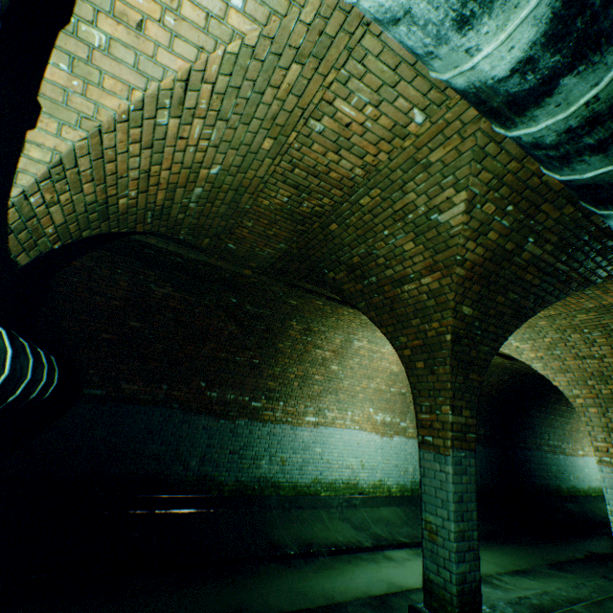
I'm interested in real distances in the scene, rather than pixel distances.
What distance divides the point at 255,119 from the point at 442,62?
1.68 m

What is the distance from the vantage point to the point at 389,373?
9.27 m

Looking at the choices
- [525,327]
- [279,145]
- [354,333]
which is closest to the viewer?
[279,145]

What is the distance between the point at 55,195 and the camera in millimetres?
2205

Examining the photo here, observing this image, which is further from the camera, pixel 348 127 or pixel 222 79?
pixel 348 127

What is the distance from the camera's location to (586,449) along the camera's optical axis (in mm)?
14992

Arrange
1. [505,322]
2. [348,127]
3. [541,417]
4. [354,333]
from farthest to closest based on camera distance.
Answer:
[541,417]
[354,333]
[505,322]
[348,127]

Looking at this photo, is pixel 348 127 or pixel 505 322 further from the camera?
pixel 505 322

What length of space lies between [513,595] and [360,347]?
5254mm

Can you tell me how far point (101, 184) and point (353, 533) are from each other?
26.8 ft

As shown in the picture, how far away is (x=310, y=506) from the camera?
7551 mm

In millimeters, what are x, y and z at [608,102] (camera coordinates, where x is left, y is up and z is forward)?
(-1289, 872, 1308)

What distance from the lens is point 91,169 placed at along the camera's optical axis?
2250 millimetres

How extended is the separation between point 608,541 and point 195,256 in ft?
48.1

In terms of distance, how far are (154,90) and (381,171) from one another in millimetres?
2012

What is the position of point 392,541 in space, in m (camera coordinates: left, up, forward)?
(-1.94, -5.33, 6.94)

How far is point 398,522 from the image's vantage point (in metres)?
8.03

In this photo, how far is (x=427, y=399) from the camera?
12.9ft

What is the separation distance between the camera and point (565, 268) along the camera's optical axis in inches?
147

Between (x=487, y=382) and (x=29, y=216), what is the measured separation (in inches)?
495

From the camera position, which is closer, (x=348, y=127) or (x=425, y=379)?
(x=348, y=127)

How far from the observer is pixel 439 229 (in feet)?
10.6

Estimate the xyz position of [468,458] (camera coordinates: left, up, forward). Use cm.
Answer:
(-194, -181, 365)
